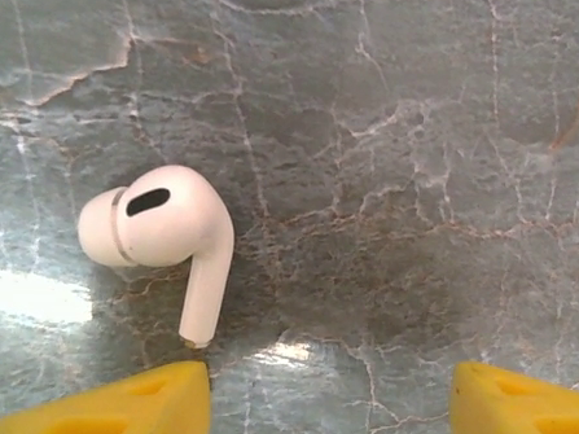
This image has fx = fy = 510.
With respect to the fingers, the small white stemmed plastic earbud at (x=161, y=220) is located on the left.
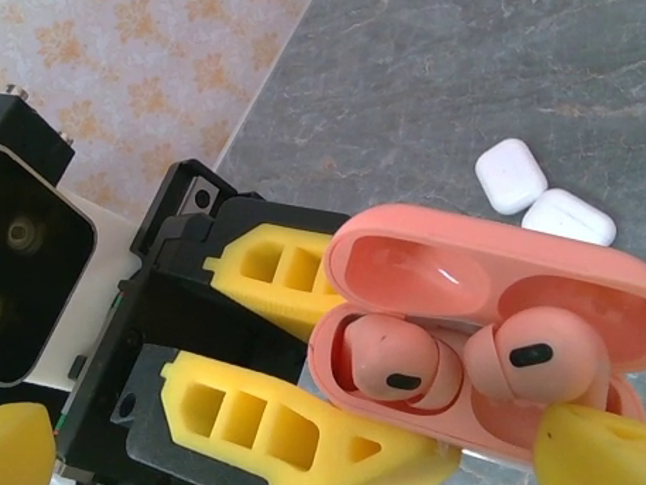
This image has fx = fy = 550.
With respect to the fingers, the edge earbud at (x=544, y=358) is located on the right.
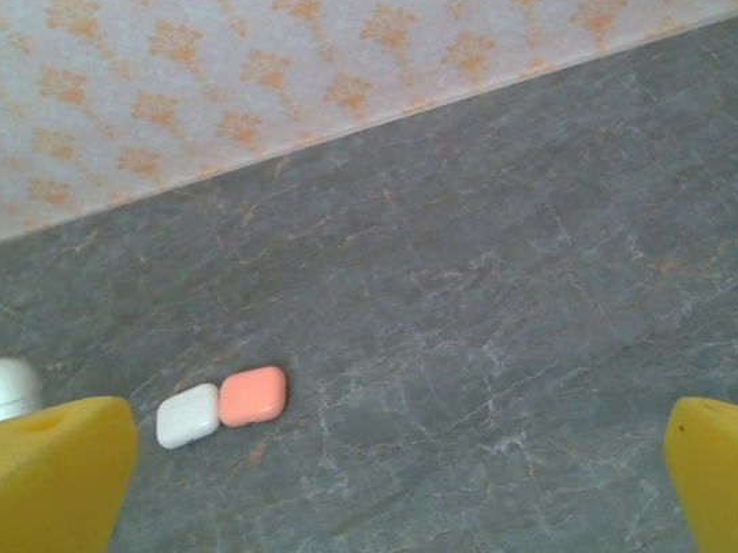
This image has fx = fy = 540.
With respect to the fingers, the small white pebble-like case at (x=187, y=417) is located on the left.
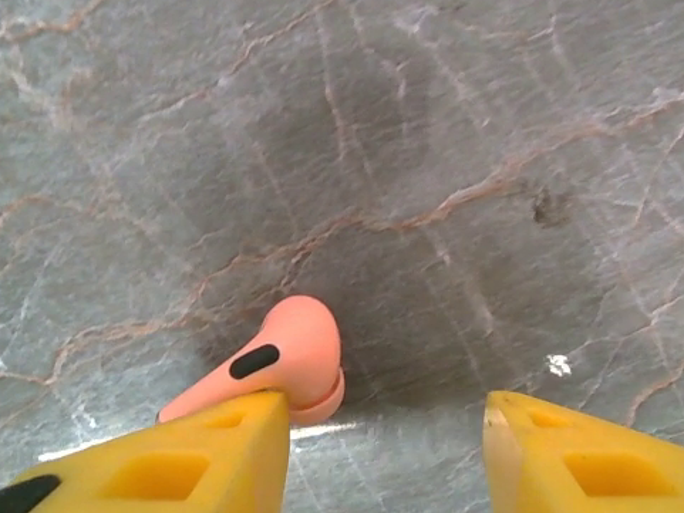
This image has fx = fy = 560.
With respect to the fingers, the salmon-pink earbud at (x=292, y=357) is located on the left.
